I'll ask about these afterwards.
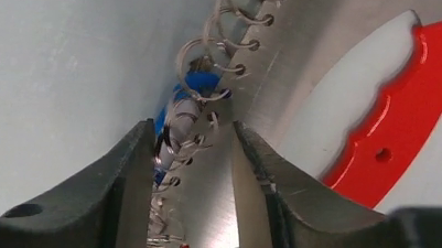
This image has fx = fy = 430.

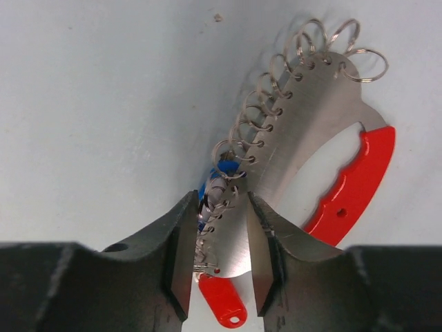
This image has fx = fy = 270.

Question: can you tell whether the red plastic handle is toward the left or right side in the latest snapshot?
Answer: right

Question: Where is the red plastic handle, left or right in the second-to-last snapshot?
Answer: right

